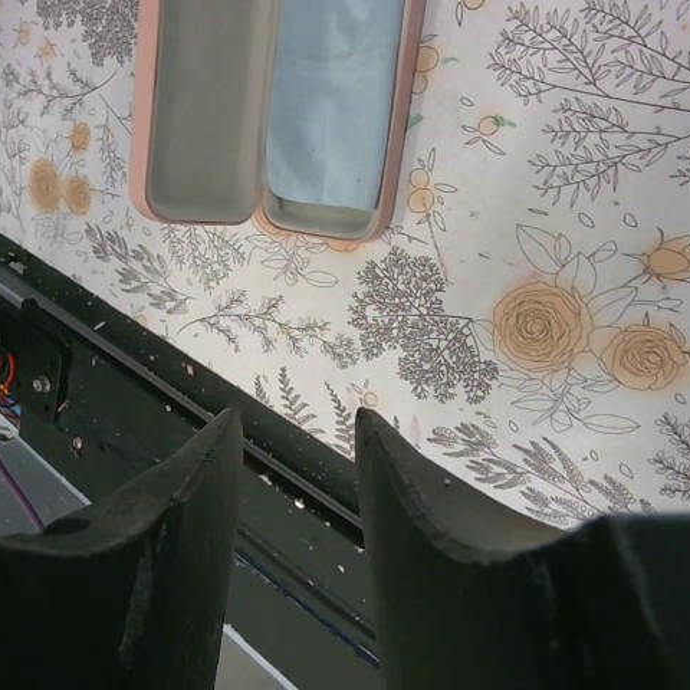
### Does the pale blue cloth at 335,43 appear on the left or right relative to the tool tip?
Right.

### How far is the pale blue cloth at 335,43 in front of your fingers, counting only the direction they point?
200 millimeters.

